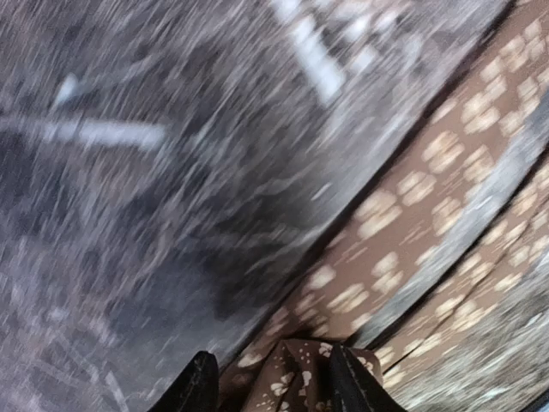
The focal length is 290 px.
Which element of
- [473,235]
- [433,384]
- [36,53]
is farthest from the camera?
[433,384]

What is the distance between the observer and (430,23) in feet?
0.252

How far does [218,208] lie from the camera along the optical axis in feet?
0.306

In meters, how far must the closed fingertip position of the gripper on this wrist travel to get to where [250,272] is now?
0.034

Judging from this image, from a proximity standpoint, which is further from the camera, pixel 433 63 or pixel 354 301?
pixel 354 301

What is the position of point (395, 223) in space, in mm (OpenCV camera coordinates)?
(45, 6, 96)

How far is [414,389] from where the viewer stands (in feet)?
0.409

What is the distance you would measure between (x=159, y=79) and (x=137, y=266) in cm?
6.5

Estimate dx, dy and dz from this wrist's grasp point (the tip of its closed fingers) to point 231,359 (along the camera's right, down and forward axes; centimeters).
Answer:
(-1.8, 1.0, 2.0)

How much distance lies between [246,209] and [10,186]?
9.9 centimetres

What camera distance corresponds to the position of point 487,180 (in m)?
0.093

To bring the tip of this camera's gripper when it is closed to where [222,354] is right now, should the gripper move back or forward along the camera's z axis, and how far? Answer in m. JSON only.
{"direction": "forward", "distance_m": 0.019}

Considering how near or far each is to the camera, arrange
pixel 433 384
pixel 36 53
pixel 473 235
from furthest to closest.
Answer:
1. pixel 433 384
2. pixel 473 235
3. pixel 36 53

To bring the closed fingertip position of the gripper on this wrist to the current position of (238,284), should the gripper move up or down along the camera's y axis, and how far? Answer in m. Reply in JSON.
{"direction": "up", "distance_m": 0.027}

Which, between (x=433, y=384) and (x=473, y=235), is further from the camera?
(x=433, y=384)

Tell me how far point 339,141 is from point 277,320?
0.224 ft

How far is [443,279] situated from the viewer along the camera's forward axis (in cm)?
10.4

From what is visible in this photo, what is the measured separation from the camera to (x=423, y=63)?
8.1cm

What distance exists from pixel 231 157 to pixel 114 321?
0.084 m

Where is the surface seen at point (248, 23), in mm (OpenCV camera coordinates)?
(-6, -55, 77)

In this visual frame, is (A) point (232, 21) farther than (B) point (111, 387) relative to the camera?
No

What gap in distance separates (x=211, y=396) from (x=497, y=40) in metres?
0.167

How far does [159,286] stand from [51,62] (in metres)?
0.092

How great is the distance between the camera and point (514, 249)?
102 millimetres

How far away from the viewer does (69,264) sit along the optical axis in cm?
9.8

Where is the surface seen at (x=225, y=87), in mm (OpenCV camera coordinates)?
(-13, -36, 83)

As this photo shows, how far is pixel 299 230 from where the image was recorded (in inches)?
3.79
